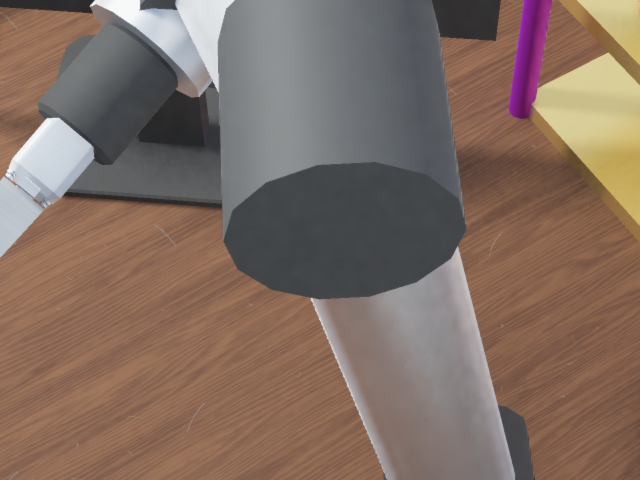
What depth would a depth sensor at the camera report for the surface at [275, 386] (metres)? Tell me briefly.

The camera is 1.136 m from the surface at [275, 386].

What depth would a depth sensor at the camera report for the surface at [25, 0] (metres)? Tell me briefly.

The camera is 1.164 m from the surface at [25, 0].

What depth would a depth sensor at the camera report for the surface at [347, 331] (metres)? Tell me briefly.

The camera is 0.716 m from the surface at [347, 331].

What depth would a depth sensor at the camera report for the surface at [309, 70] (metres)? Tell me briefly.

The camera is 0.598 m from the surface at [309, 70].

What depth would a depth sensor at the camera report for the surface at [134, 268] (metres)? Tell me briefly.

The camera is 1.197 m from the surface at [134, 268].

